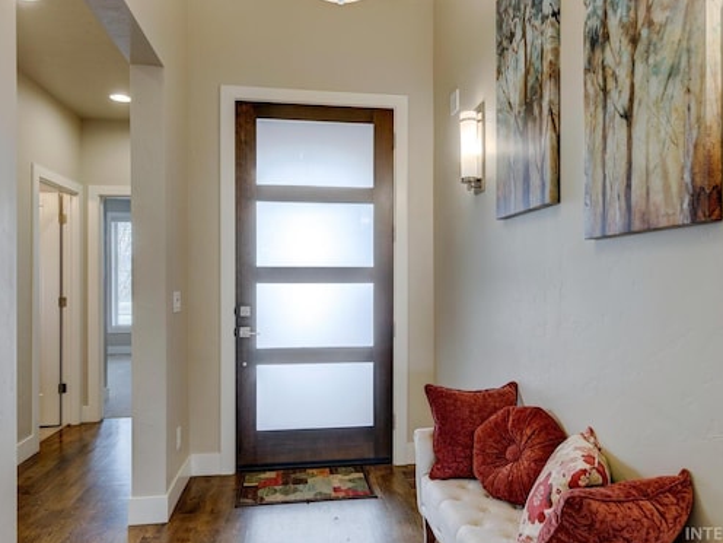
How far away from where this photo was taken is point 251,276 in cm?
342

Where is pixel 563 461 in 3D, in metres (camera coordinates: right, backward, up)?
(0.63, -1.55, -0.60)

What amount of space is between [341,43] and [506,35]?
151cm

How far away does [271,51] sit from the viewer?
11.3 ft

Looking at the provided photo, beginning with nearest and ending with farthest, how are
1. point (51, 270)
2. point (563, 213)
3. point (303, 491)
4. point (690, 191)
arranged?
point (690, 191) < point (563, 213) < point (303, 491) < point (51, 270)

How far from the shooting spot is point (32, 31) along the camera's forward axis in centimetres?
322

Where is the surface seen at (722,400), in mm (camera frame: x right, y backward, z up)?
(851, -1167, -305)

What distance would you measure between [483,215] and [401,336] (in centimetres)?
120

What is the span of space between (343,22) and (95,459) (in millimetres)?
3612

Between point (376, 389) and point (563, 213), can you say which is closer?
point (563, 213)

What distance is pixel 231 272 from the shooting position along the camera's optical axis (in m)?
3.36

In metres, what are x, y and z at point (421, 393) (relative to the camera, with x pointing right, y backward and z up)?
(0.44, -3.57, -0.88)

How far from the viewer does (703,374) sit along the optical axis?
1220mm

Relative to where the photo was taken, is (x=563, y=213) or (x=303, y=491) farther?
(x=303, y=491)

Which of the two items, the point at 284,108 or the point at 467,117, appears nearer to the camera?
the point at 467,117

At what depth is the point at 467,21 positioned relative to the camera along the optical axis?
2.95 meters

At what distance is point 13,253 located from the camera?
4.22 feet

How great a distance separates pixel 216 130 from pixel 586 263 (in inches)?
101

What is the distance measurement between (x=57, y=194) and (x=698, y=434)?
16.1 ft

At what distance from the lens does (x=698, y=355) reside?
4.04 feet

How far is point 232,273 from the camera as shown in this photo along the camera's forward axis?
132 inches

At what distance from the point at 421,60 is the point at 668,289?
2.79 metres

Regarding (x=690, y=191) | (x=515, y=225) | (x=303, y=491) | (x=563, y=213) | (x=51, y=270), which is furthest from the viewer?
(x=51, y=270)
